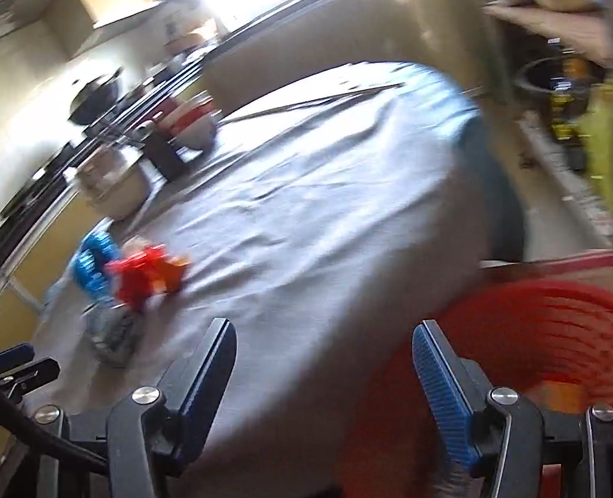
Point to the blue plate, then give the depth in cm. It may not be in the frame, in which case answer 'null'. null
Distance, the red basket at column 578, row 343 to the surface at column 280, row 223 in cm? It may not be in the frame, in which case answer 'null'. 30.8 centimetres
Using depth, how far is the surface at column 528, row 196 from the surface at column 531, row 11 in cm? 58.9 centimetres
